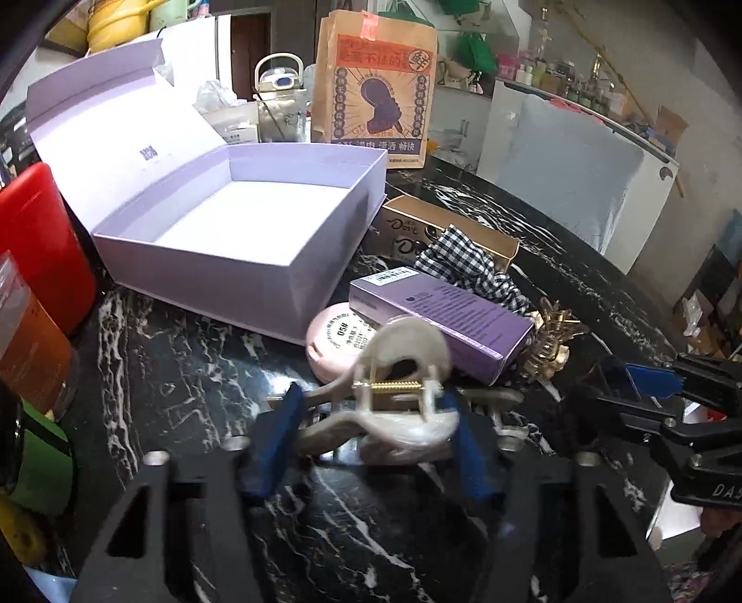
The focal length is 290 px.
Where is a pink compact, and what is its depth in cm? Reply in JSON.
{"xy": [339, 339], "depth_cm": 14.6}
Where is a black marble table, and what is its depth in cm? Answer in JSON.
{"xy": [195, 371], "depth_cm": 15.0}
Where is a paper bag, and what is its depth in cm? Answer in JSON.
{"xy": [376, 93], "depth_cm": 28.7}
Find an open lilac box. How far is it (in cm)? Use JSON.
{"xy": [223, 274], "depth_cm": 14.4}
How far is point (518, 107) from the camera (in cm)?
115.0
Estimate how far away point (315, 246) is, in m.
0.150
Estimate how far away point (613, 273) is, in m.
0.257
